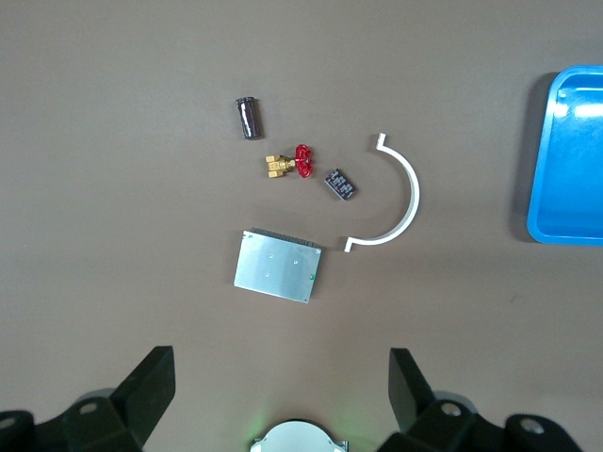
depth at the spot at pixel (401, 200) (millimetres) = 606
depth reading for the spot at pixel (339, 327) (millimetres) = 661
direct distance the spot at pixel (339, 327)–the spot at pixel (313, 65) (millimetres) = 446
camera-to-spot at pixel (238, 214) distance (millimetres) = 629
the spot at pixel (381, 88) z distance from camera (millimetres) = 571
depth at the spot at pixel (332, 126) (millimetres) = 588
